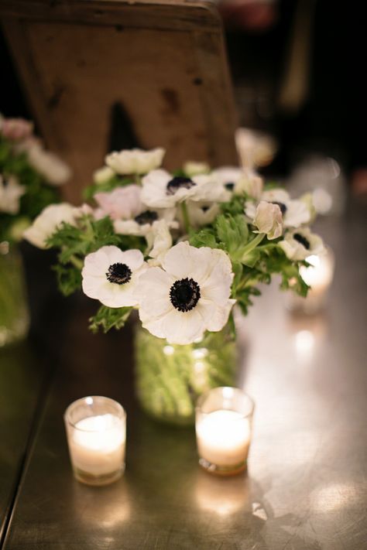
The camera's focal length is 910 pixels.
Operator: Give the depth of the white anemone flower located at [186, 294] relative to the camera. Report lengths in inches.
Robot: 25.4 inches
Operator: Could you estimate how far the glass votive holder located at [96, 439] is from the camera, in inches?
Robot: 28.8 inches
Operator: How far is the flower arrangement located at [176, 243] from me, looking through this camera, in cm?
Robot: 73.9 centimeters
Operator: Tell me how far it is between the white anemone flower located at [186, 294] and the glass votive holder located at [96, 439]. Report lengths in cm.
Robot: 16.3 centimeters
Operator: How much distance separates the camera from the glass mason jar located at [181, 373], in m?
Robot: 0.791 meters
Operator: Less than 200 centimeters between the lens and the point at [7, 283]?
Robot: yes
